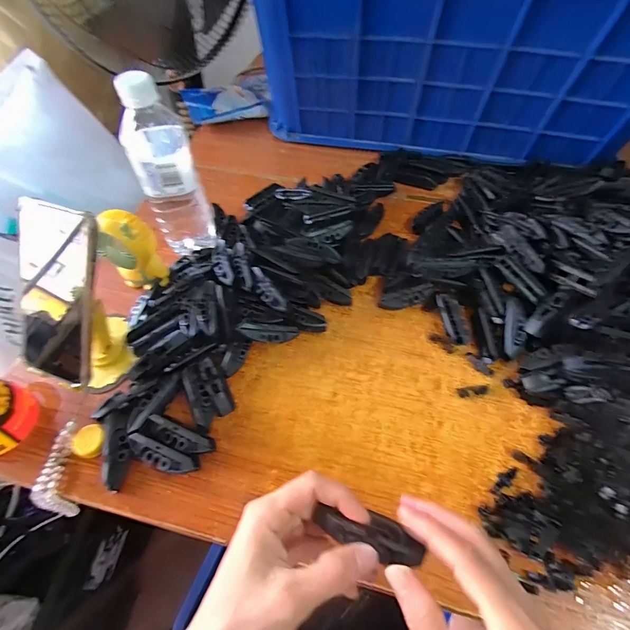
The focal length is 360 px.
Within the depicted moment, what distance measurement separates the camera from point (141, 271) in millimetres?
423

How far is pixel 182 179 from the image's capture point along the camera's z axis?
1.321 feet

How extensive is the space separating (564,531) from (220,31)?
0.875 meters

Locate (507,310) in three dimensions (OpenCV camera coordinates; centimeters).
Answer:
(21.8, -0.5, 40.5)

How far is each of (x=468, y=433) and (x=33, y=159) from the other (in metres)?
0.991

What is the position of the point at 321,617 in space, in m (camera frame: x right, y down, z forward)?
(0.010, 0.485, 0.573)

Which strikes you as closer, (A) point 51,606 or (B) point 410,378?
(B) point 410,378

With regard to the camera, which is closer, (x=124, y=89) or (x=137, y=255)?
(x=124, y=89)

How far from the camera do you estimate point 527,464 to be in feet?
1.129

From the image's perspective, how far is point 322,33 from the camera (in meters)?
0.478

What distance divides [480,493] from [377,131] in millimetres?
567

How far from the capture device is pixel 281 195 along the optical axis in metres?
0.534

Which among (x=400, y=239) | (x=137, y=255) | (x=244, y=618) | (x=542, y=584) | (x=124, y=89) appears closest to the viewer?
(x=244, y=618)

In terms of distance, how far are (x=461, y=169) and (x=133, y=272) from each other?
50.8cm

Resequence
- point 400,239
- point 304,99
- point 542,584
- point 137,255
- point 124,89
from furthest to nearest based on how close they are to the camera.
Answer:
point 304,99
point 400,239
point 137,255
point 124,89
point 542,584

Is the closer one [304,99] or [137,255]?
[137,255]

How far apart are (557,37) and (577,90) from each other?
0.279ft

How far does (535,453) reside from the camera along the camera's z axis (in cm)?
34.9

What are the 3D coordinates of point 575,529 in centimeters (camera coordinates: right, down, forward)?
(21.9, 18.0, 30.1)

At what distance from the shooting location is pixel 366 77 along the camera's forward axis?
0.530 m

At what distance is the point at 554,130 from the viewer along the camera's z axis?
540mm

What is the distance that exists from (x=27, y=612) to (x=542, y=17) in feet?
3.381

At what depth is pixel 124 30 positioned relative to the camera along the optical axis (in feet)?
1.579
